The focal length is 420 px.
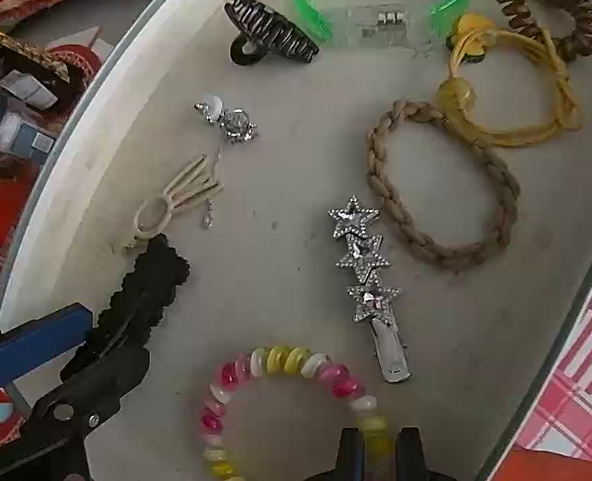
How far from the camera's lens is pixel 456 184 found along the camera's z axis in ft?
0.43

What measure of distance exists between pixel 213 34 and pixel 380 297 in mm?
158

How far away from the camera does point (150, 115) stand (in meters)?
0.19

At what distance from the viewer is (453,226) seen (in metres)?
0.13

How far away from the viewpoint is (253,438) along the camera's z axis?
0.441 feet

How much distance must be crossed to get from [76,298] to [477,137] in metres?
0.19

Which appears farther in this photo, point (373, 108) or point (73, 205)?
point (73, 205)

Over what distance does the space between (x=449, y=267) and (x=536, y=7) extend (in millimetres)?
122

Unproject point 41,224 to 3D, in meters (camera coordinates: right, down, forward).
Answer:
(-0.123, -0.015, 0.176)

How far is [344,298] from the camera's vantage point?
0.444 ft

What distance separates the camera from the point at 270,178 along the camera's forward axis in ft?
0.51

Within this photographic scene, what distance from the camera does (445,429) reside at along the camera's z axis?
0.11m

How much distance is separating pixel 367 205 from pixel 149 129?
116 mm

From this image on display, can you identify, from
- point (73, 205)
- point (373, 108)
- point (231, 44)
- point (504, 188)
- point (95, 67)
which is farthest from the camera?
point (95, 67)

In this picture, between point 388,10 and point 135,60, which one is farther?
point 135,60

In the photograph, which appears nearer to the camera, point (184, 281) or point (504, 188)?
point (504, 188)

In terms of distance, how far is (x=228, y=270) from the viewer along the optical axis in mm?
154

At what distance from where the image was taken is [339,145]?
15.0 centimetres

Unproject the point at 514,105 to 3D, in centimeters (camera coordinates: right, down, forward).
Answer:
(7.5, -5.3, 13.1)

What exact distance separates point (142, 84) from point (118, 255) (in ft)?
0.28

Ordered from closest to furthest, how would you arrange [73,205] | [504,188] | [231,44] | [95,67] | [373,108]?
1. [504,188]
2. [373,108]
3. [231,44]
4. [73,205]
5. [95,67]

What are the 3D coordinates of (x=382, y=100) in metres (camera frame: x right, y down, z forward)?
(0.030, -0.053, 0.149)
